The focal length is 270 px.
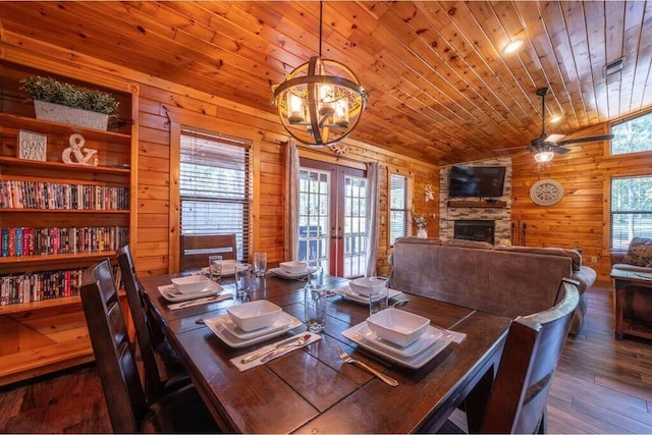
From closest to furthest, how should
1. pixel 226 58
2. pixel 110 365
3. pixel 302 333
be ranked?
1. pixel 110 365
2. pixel 302 333
3. pixel 226 58

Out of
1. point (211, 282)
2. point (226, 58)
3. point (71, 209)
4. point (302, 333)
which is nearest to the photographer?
point (302, 333)

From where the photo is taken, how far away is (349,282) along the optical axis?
1.70 m

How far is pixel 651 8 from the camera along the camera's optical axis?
2.47m

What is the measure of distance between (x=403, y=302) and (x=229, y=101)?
292 centimetres

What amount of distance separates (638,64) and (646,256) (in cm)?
273

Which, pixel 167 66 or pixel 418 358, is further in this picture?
pixel 167 66

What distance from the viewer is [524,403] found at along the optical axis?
63cm

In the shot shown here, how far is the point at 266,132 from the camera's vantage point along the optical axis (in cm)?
345

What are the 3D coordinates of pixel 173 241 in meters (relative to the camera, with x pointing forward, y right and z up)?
(2.73, -1.56, -0.25)

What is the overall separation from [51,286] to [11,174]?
36.1 inches

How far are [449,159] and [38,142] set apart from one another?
275 inches

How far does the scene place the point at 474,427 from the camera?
1.16 m

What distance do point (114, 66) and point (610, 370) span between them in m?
5.04

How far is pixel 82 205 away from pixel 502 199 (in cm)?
773

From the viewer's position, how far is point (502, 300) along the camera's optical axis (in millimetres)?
2744

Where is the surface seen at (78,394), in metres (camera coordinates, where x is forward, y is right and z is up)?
(1.94, -1.79, -1.29)

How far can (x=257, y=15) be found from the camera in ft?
6.82

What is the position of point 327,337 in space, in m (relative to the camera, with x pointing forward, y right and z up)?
(1.07, 0.01, -0.48)

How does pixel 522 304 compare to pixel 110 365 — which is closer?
pixel 110 365

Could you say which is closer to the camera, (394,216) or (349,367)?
(349,367)

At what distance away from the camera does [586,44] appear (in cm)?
281

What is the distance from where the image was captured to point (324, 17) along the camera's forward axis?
2.12m
